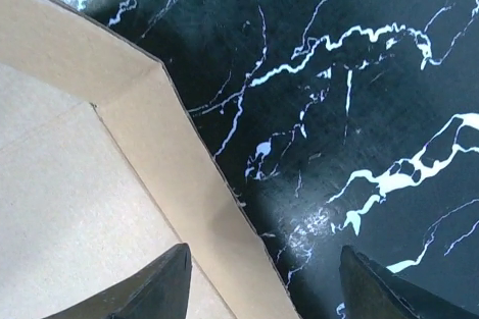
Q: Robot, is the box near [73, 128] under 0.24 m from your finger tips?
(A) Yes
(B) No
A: (A) Yes
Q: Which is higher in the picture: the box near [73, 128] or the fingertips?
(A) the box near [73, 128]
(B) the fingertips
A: (A) the box near [73, 128]
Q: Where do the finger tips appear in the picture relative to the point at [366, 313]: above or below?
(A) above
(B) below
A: (A) above
